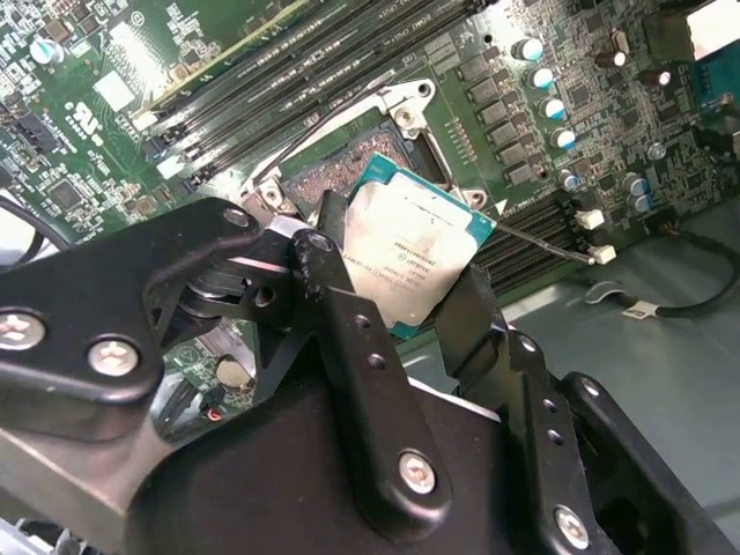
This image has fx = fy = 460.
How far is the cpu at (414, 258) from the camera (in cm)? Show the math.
Physical span ≈ 4.3 cm
Edges: (345, 214), (453, 283)
Span in the image = √((453 - 345)² + (283 - 214)²) = 128 px
Distance = focal length · physical span / span in the image = 460 · 4.3 / 128 = 15.5 cm
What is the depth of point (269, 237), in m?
0.119
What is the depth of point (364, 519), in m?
0.061
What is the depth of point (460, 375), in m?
0.133
